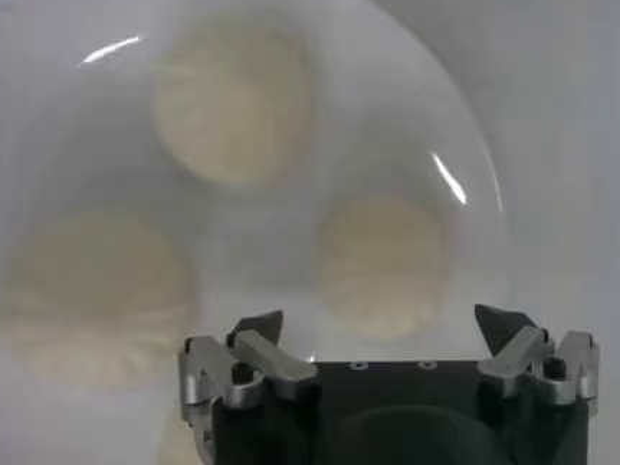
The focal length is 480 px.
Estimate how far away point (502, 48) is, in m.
0.317
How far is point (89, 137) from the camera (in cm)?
22.9
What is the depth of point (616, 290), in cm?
36.1
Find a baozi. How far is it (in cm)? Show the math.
Pixel: (384, 265)
Opposite edges: (382, 195), (382, 340)
Size in pixels = 340 - 195 = 145 px
Real size ≈ 8.7 cm
Distance from the camera = focal length * real size / size in pixels = 480 * 8.7 / 145 = 28.8 cm
